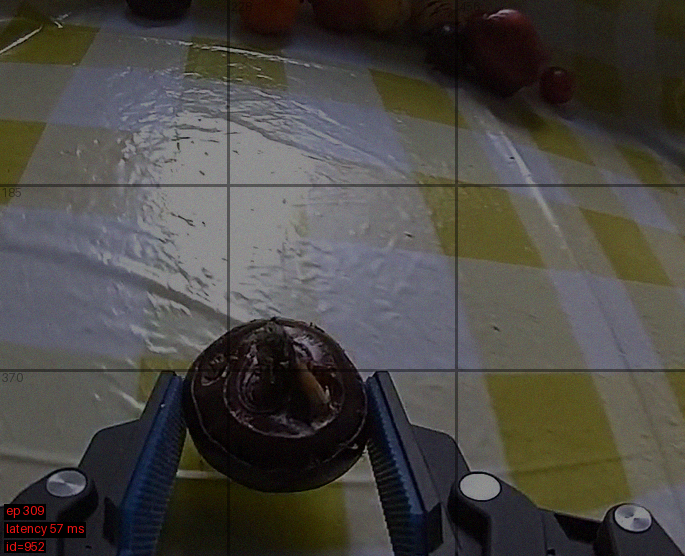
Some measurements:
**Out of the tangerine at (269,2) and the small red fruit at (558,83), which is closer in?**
tangerine

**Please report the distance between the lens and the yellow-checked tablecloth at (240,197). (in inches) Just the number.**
7.8

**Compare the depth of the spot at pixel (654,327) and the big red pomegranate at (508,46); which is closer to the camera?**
spot at pixel (654,327)

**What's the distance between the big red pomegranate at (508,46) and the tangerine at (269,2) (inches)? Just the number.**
6.6

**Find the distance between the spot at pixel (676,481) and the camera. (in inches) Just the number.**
6.8

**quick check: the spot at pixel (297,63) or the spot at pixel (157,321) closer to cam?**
spot at pixel (157,321)

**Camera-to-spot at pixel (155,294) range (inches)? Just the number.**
6.2

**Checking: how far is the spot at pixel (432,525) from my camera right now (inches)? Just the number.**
2.9

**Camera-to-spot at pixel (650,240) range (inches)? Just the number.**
11.6

